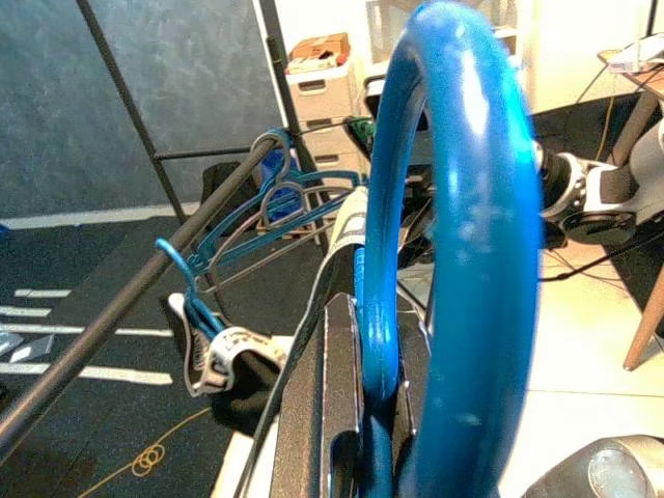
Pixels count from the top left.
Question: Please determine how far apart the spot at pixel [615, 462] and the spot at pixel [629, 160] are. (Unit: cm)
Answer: Measured point to point, the spot at pixel [615, 462] and the spot at pixel [629, 160] are 25.9 cm apart.

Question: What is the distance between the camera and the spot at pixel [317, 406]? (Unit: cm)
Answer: In camera coordinates, the spot at pixel [317, 406] has a depth of 6.8 cm.

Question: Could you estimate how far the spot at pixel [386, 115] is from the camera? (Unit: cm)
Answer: Looking through the camera, the spot at pixel [386, 115] is about 7.3 cm away.

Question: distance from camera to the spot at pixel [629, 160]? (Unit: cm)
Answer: The distance from the camera to the spot at pixel [629, 160] is 35.4 cm.

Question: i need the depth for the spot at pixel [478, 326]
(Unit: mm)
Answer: Relative to the camera, the spot at pixel [478, 326] sits at a depth of 56 mm.

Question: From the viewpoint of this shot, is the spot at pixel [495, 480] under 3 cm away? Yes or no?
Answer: no

